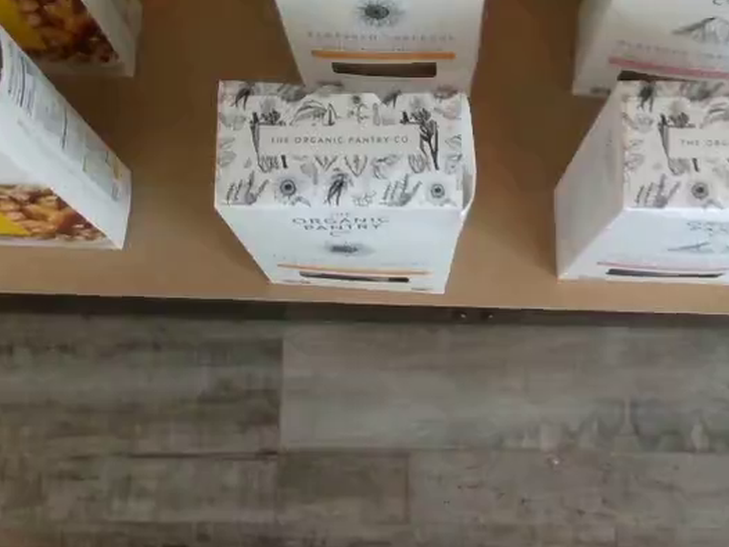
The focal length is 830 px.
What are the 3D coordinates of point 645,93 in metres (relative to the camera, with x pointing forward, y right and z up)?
(0.403, 0.136, 0.087)

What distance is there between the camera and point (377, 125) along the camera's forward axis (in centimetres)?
39.8

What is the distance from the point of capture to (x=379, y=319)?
64.2 cm

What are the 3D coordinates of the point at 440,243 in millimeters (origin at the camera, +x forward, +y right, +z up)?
(449, 41, 16)

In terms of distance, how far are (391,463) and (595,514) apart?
0.502ft

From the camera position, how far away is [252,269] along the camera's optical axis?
0.581m

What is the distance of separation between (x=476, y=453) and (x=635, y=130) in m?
0.300

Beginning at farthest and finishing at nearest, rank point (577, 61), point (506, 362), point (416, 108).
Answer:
point (506, 362) → point (577, 61) → point (416, 108)

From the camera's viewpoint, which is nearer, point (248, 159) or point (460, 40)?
point (248, 159)

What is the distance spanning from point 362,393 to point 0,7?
35.0 cm

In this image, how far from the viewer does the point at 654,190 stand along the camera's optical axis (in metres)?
0.394

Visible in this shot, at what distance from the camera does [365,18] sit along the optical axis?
0.500m

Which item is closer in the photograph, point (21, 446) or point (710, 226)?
point (710, 226)

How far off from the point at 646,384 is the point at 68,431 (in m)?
0.435

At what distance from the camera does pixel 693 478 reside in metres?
0.603

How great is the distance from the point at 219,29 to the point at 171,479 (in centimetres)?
33.2

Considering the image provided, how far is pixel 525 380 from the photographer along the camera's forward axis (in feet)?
2.054

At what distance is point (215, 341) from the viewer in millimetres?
645

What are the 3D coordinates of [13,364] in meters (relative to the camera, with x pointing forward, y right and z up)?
(0.648, -0.266, -0.070)

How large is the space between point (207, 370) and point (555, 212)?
285mm

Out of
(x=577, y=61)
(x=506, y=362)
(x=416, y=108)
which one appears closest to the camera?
(x=416, y=108)

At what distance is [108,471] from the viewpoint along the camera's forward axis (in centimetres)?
62.5
